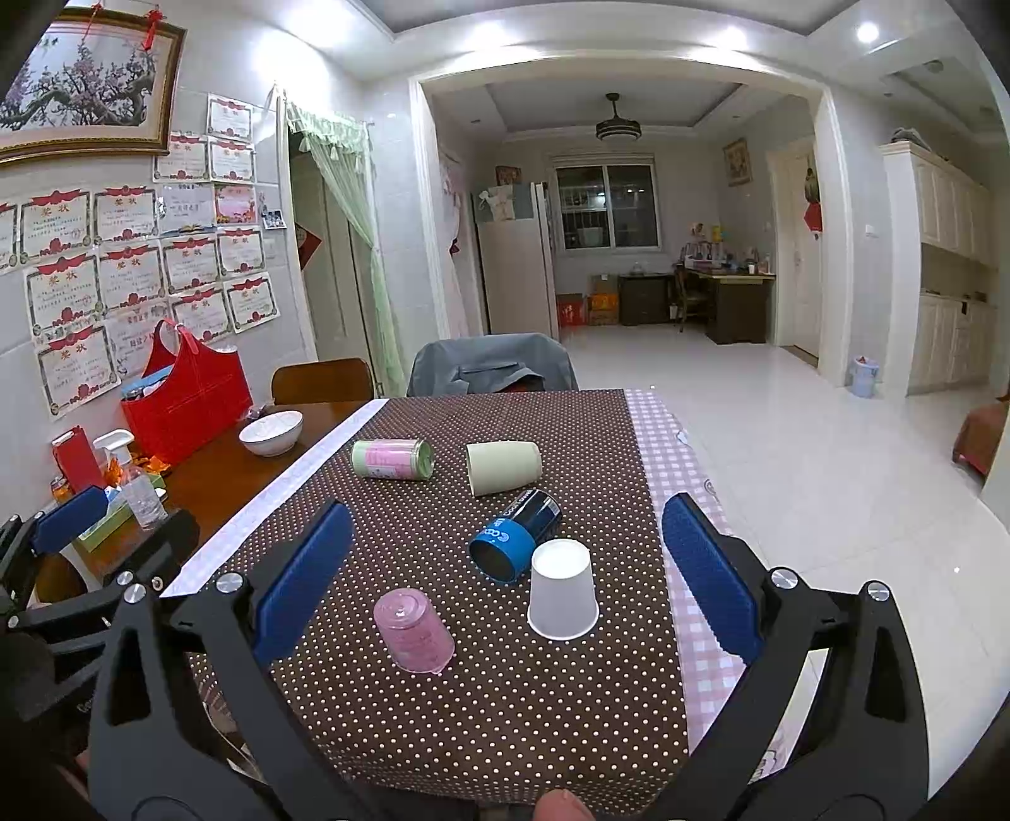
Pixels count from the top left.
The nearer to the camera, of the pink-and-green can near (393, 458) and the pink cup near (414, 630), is the pink cup.
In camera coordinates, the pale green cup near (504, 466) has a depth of 54.9cm.
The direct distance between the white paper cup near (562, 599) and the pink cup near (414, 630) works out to 13.3cm.
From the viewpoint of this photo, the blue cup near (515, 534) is 39.7cm away.
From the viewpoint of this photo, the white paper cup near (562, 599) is 30.9cm away.
